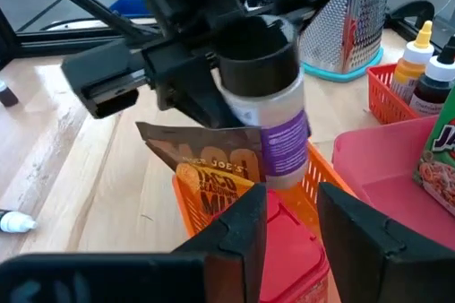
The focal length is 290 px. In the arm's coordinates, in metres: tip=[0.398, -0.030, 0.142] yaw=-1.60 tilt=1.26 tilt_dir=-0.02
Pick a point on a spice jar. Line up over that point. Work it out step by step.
Spice jar: pixel (263, 108)
Spot straight below the gripper: (288, 272)
Error right in the picture ≈ -0.010 m
Error up in the picture ≈ 0.062 m
Picture right, in the arm's axes = (cos(yaw), sin(yaw)) = (cos(-1.60), sin(-1.60)) = (-0.029, -1.000)
Picture up, in the arm's axes = (-sin(yaw), cos(yaw)) = (1.000, -0.029)
Move = error right * picture right + error up * picture up = -0.010 * (-0.029, -1.000) + 0.062 * (1.000, -0.029) = (0.062, 0.008) m
Goal = tip + move = (0.398, -0.030) + (0.062, 0.008) = (0.460, -0.022) m
Length of the move = sqrt(0.062^2 + 0.008^2) = 0.063 m
Lined up before the move (within 0.02 m)? 0.063 >= 0.02, so no
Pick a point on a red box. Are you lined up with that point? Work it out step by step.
Red box: pixel (288, 242)
Spot straight below the gripper: (288, 272)
Error right in the picture ≈ 0.002 m
Error up in the picture ≈ 0.016 m
Picture right, in the arm's axes = (cos(yaw), sin(yaw)) = (cos(-1.60), sin(-1.60)) = (-0.029, -1.000)
Picture up, in the arm's axes = (-sin(yaw), cos(yaw)) = (1.000, -0.029)
Move = error right * picture right + error up * picture up = 0.002 * (-0.029, -1.000) + 0.016 * (1.000, -0.029) = (0.016, -0.002) m
Goal = tip + move = (0.398, -0.030) + (0.016, -0.002) = (0.414, -0.032) m
Length of the move = sqrt(0.016^2 + (-0.002)^2) = 0.016 m
Lined up (within 0.02 m)? 0.016 < 0.02, so yes
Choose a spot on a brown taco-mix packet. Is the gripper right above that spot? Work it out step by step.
Brown taco-mix packet: pixel (212, 173)
Spot straight below the gripper: (288, 272)
Error right in the picture ≈ -0.044 m
Error up in the picture ≈ 0.060 m
Picture right, in the arm's axes = (cos(yaw), sin(yaw)) = (cos(-1.60), sin(-1.60)) = (-0.029, -1.000)
Picture up, in the arm's axes = (-sin(yaw), cos(yaw)) = (1.000, -0.029)
Move = error right * picture right + error up * picture up = -0.044 * (-0.029, -1.000) + 0.060 * (1.000, -0.029) = (0.061, 0.042) m
Goal = tip + move = (0.398, -0.030) + (0.061, 0.042) = (0.459, 0.012) m
Length of the move = sqrt(0.061^2 + 0.042^2) = 0.074 m
Lined up (within 0.02 m)? 0.074 >= 0.02, so no
